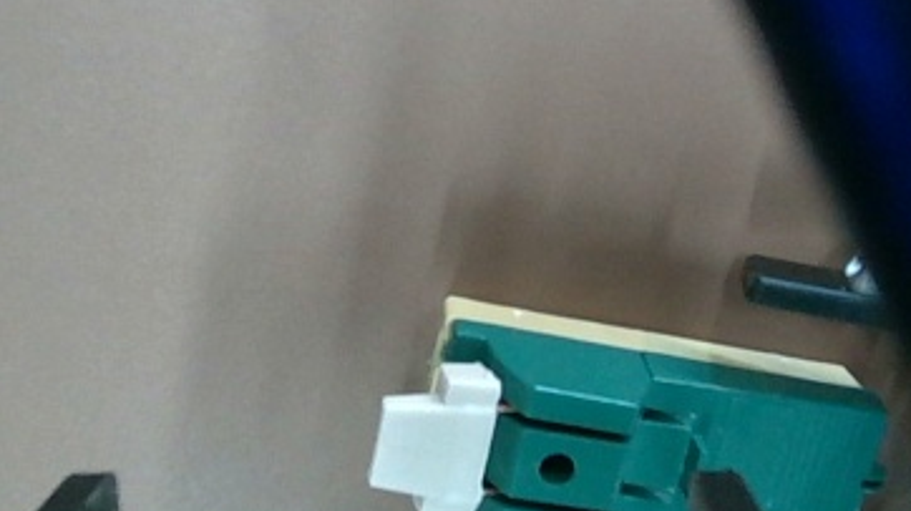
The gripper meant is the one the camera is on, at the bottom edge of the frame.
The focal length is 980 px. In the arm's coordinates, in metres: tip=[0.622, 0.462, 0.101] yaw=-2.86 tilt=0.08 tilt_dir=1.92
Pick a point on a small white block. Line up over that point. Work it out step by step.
Small white block: at (431, 444)
Where the gripper would land: (424, 285)
Offset right in the image ≈ 0.003 m
Offset up in the image ≈ -0.023 m
Image right, in the arm's axes = (cos(yaw), sin(yaw)) = (cos(-2.86), sin(-2.86)) = (-0.961, -0.278)
Image up, in the arm's axes = (-sin(yaw), cos(yaw)) = (0.278, -0.961)
Move = offset right × image right + offset up × image up = 0.003 × (-0.961, -0.278) + (-0.023) × (0.278, -0.961) = (-0.009, 0.021) m
New position = tip + move = (0.622, 0.462) + (-0.009, 0.021) = (0.613, 0.483) m
Length of the move = √((-0.009)² + 0.021²) = 0.023 m
Lined up already (within 0.02 m)? 0.023 ≥ 0.02, so no
